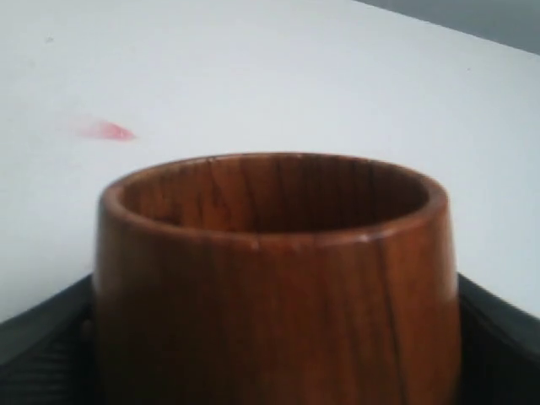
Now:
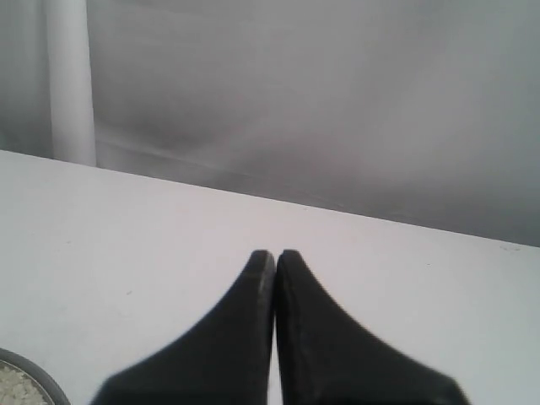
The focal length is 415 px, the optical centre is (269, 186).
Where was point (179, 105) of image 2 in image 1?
out of view
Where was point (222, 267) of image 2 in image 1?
[200, 33]
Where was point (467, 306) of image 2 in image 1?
[522, 120]
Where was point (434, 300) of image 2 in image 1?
[481, 109]
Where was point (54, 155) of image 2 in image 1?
out of view
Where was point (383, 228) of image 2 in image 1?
[416, 27]
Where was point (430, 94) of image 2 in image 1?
out of view
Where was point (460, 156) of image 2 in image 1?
out of view
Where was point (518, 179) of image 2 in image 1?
out of view
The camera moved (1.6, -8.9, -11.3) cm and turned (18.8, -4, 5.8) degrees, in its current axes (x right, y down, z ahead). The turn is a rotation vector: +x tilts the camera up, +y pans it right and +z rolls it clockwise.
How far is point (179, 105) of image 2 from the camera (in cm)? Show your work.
Match in image 1: out of view, so can't triangulate
Estimated depth ≈ 70.1 cm
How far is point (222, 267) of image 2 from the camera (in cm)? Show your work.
Match in image 1: (200, 33)
Lens distortion: small
With the camera's turn undone = (200, 33) rotated by (-18.8, 4, -5.8) degrees = (225, 182)
Parallax in y = 182 − 267 = -85 px
Pixels from centre = 182 − 186 = -4 px
Depth = (focal length × move down − pixels from centre × move ahead) ÷ parallax = (415 × (-8.9) − (-4) × (-11.3)) ÷ (-85) = (-3693.5 − 45.2) ÷ (-85) = -3738.7 ÷ (-85) = 44.0 cm
